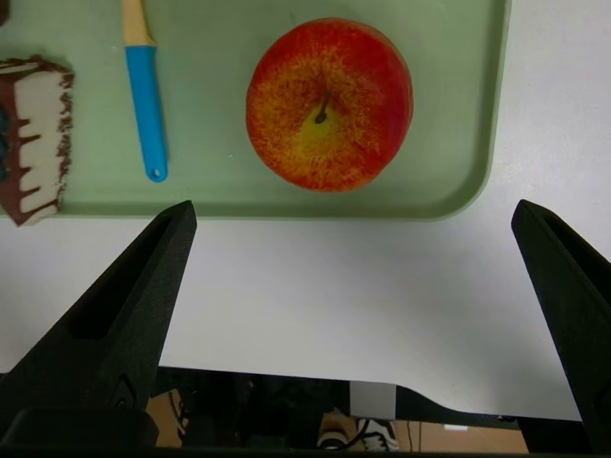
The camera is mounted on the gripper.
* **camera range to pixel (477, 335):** 287 mm
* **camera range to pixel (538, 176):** 236 mm
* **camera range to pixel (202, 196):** 277 mm
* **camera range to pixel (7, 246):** 326 mm
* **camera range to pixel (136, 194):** 285 mm
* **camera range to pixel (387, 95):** 168 mm
